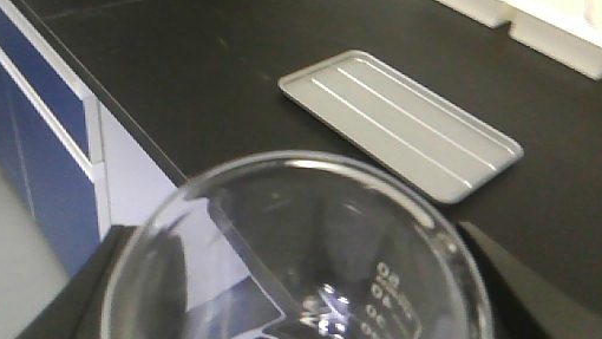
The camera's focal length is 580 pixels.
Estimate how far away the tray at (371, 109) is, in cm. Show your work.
Real size ≈ 25.6 cm
Opposite edges: (304, 69), (490, 180)
Size in the image = √((490 - 304)² + (180 - 69)²) = 217 px
Depth = focal length · real size / size in the image = 580 · 25.6 / 217 = 68.4 cm
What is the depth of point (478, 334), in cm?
9.1
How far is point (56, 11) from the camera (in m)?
0.77
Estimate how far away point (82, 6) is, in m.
0.79
